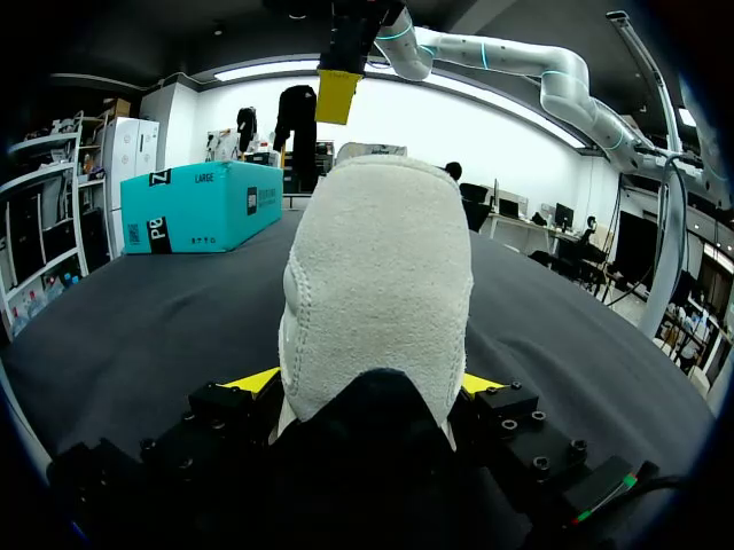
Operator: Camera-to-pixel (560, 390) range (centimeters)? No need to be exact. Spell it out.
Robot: thirteen centimetres
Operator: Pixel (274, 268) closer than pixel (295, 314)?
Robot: no
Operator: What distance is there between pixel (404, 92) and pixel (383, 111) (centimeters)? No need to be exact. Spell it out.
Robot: forty-five centimetres
